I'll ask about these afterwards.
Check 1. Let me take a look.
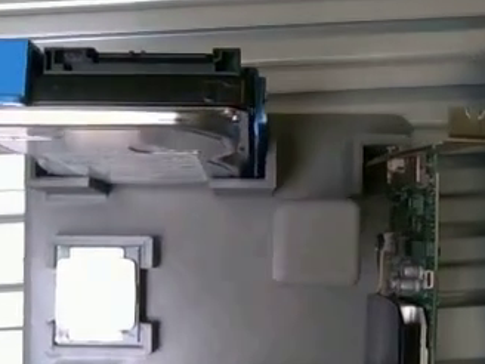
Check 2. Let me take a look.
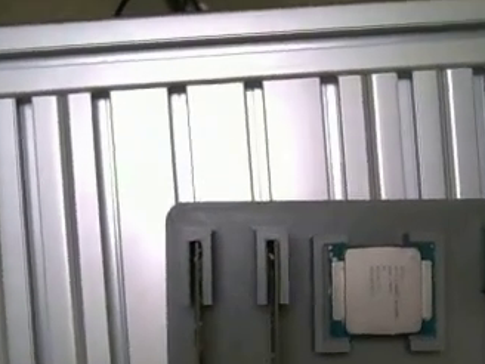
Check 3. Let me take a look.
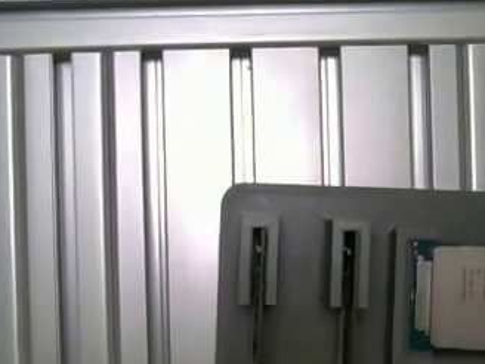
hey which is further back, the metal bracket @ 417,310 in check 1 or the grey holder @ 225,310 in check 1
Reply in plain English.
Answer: The more distant is the grey holder.
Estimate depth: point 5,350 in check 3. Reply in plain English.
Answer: Somewhere near 0.254 m.
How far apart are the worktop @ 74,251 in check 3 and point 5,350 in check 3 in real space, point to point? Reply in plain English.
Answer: I get 0.054 m.
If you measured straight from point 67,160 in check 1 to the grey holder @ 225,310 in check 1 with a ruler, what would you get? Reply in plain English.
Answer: Close to 0.124 m.
